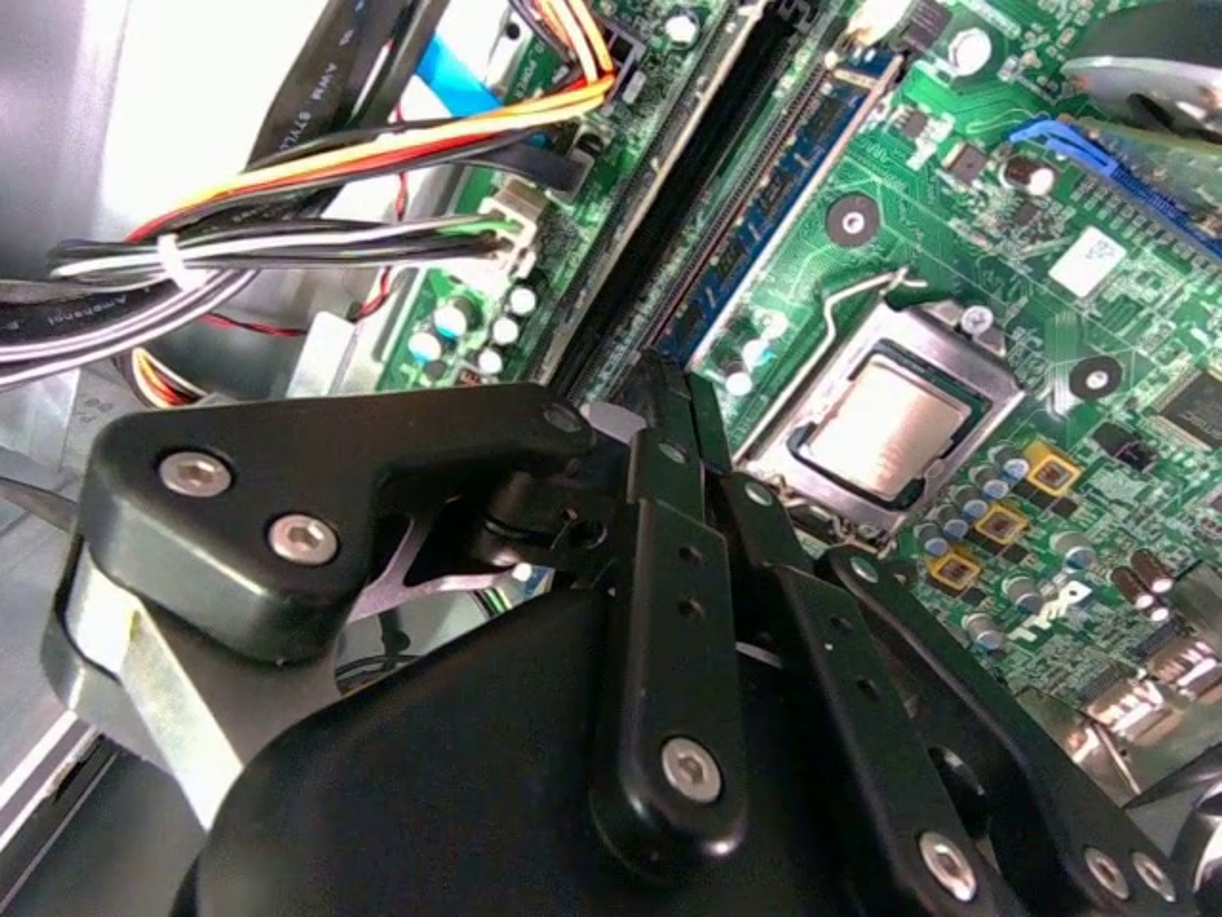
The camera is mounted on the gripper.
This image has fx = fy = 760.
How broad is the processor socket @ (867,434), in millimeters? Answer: I'd put it at 56 millimeters.
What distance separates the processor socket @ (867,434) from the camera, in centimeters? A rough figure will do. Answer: 19 centimeters.
